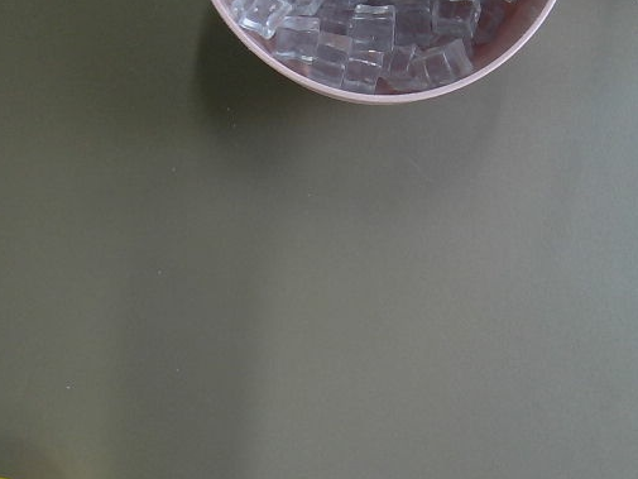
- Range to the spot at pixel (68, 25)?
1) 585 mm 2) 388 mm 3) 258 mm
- 2
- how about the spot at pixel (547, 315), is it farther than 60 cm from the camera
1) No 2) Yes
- 1
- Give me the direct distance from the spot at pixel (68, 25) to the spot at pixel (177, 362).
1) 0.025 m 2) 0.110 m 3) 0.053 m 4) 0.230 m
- 4
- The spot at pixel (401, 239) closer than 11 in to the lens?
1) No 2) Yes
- 1
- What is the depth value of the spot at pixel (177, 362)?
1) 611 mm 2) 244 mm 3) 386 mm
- 3
